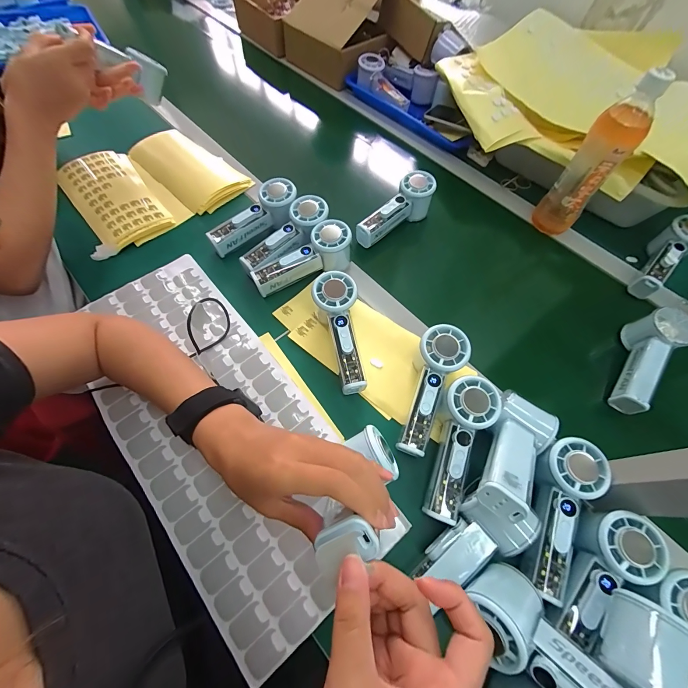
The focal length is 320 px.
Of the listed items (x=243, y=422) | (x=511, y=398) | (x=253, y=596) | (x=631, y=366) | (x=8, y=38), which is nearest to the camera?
(x=243, y=422)

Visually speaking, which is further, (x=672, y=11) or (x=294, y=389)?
(x=672, y=11)

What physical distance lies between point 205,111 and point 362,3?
3.071 ft

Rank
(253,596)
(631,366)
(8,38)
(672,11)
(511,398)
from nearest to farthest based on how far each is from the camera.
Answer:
(253,596)
(511,398)
(631,366)
(672,11)
(8,38)

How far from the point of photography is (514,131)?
52.7 centimetres

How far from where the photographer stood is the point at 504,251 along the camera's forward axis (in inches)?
38.09

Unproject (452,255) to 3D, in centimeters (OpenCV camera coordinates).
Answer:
(35.1, -28.7, 102.8)

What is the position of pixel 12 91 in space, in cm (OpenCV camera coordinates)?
(-40.2, -30.6, 38.5)

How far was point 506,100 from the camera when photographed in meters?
0.54

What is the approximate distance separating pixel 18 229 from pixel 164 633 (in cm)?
47.7

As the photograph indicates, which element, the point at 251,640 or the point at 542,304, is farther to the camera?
the point at 542,304

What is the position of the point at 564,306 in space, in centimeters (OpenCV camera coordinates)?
(64.7, -11.1, 93.0)

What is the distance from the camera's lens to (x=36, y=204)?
1.349ft

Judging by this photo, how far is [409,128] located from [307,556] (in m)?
0.78

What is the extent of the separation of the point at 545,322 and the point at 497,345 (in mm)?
166

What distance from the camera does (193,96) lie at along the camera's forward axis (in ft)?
4.22

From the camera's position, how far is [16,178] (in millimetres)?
407

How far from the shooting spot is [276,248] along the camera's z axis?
46.7 cm

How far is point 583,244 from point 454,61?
1.387 ft

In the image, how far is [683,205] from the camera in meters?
0.49

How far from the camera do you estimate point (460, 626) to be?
0.17 m

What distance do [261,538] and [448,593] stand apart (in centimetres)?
21.3

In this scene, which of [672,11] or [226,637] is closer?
[226,637]
